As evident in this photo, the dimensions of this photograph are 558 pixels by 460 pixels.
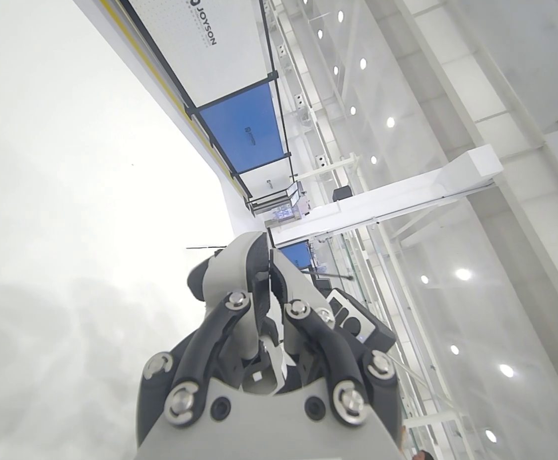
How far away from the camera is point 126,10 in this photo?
5.151 ft

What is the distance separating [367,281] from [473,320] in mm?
2087

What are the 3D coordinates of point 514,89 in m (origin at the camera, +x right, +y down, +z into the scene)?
(2.598, -1.556, 2.651)

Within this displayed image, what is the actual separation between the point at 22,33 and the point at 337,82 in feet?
22.070

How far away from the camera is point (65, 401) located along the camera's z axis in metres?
0.145

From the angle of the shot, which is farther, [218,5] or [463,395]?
[463,395]

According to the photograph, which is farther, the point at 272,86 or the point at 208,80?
the point at 272,86

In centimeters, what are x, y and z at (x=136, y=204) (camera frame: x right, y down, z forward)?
(-20.2, -3.5, 30.8)

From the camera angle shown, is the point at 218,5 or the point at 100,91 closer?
the point at 100,91

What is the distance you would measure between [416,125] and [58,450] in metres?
4.854

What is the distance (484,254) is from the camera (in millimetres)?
3206

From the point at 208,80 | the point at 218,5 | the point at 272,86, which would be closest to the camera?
the point at 218,5

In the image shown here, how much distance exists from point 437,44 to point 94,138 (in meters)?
4.472

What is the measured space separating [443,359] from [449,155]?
3639mm

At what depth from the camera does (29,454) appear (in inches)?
4.47

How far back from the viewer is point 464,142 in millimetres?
3356

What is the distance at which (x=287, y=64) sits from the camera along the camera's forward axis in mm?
5969

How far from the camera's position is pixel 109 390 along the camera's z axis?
0.179m

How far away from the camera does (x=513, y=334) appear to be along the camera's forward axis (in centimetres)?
287.0

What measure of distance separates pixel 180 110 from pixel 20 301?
2502 mm

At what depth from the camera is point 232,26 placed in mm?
1820

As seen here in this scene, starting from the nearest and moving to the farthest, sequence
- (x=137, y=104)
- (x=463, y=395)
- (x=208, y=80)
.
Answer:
(x=137, y=104), (x=208, y=80), (x=463, y=395)

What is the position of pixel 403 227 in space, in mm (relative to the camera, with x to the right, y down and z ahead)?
(2523, -42, 4680)
